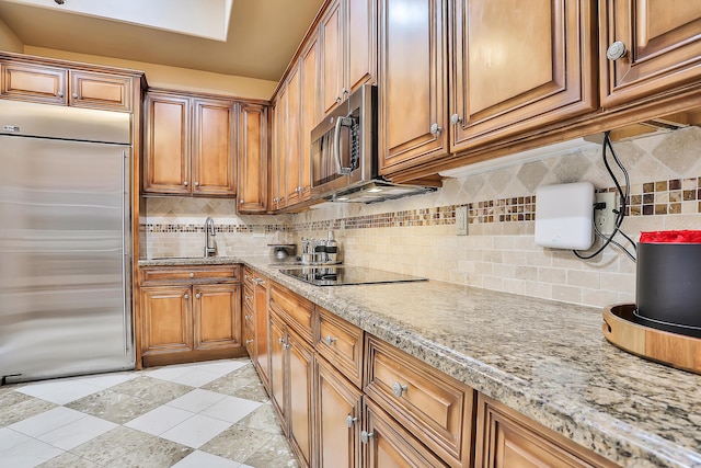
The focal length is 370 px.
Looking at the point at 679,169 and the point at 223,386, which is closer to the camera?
the point at 679,169

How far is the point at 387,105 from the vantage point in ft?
4.78

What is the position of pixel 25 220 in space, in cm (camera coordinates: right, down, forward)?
(-232, -9, 266)

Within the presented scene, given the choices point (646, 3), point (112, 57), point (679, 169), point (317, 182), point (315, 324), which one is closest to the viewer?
point (646, 3)

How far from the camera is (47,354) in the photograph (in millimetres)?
2721

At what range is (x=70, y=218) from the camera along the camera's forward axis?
8.97ft

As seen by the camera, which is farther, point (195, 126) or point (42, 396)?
point (195, 126)

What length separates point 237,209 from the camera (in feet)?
11.5

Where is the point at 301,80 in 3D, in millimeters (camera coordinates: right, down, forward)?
(-322, -1012, 2459)

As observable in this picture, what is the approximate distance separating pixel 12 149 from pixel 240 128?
64.5 inches

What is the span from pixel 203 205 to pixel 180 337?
1250 mm

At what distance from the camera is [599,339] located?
732 mm

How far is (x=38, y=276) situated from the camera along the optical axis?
2693 millimetres

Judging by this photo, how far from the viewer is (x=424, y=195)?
5.83 feet

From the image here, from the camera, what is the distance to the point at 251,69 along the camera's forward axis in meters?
3.58

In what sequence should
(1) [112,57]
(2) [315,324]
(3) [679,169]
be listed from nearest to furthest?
(3) [679,169] → (2) [315,324] → (1) [112,57]

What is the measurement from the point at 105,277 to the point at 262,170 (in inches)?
60.8

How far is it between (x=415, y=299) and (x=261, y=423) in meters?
1.44

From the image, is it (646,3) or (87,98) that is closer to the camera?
(646,3)

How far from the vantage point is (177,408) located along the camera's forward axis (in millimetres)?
2285

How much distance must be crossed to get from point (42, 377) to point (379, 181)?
2910 millimetres

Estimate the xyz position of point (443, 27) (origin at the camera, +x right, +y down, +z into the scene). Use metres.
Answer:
(0.28, -0.63, 1.13)

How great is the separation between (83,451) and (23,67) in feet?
8.61
